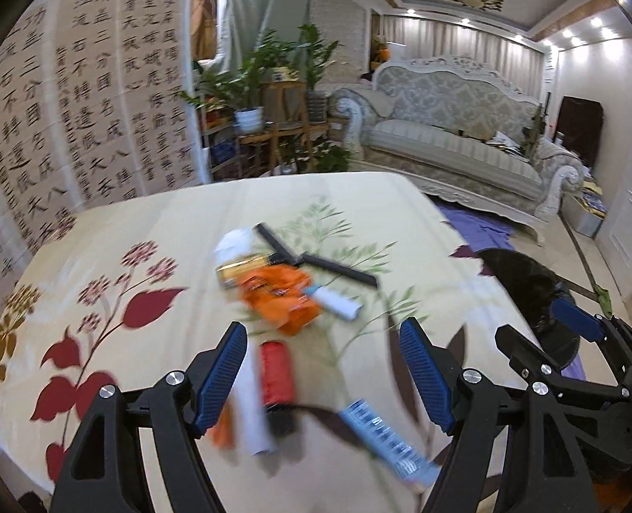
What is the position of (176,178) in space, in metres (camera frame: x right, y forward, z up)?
(-0.641, 1.027, 0.361)

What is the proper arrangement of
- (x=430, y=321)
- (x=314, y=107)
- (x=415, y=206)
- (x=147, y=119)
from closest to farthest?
(x=430, y=321)
(x=415, y=206)
(x=147, y=119)
(x=314, y=107)

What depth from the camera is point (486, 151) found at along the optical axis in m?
1.292

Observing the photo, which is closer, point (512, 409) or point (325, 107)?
point (512, 409)

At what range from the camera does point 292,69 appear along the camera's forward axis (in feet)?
3.719

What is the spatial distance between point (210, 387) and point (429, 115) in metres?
2.316

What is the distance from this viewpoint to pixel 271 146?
4.284 ft

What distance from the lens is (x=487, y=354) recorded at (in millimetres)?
189

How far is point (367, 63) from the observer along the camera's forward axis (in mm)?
3640

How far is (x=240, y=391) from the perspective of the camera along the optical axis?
16.5 cm

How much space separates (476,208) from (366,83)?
3.090 meters

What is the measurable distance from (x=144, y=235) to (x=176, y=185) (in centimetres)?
85.9

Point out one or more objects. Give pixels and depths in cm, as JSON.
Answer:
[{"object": "white wad", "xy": [236, 242], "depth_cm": 26.4}, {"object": "white-and-blue tube", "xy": [335, 303], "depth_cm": 22.8}, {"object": "orange wrapper", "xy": [282, 296], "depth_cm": 19.4}, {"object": "red spool", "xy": [276, 371], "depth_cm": 16.8}, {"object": "table", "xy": [159, 211], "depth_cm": 38.2}, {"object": "yellow packet", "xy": [244, 266], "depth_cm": 24.8}]

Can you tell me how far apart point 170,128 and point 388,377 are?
1183mm

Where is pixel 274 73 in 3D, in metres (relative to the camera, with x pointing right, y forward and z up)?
(-0.231, 1.134, 0.991)

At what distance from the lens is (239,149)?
5.098 ft

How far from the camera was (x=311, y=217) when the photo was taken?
35.7cm

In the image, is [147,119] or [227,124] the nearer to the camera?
[147,119]
